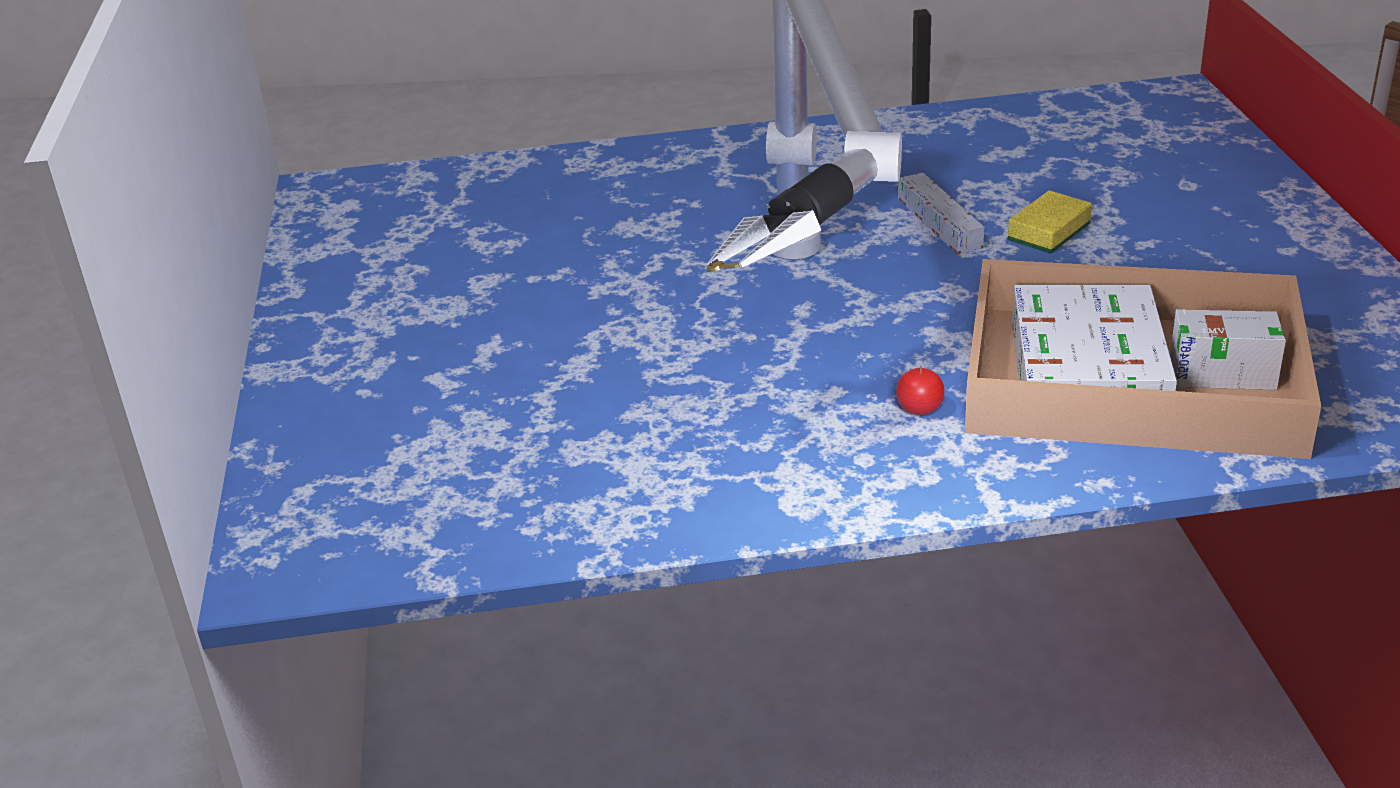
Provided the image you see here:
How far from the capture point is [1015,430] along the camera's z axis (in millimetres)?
1923

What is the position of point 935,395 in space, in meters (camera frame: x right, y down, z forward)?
(0.288, 0.002, 1.946)

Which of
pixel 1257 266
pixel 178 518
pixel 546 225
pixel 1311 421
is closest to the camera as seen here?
pixel 178 518

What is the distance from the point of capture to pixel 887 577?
3.078m

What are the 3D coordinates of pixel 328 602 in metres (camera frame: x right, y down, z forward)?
(-0.407, 0.228, 1.744)

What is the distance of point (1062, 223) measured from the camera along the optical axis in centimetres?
229.3

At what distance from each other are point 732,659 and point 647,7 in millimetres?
2790

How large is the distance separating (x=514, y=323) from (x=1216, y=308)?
0.945 meters

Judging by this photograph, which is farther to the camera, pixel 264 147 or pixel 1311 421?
pixel 264 147

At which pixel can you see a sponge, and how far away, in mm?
(1049, 221), 2301 mm

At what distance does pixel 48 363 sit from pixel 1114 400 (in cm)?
291.7

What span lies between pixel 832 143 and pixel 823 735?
100.9 centimetres

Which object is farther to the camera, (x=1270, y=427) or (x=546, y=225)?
(x=546, y=225)

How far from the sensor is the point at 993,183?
2484mm

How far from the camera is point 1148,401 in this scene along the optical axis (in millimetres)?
1862

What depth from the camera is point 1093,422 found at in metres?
1.893

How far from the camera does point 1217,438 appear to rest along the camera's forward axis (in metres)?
1.870

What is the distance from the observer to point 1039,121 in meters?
2.662
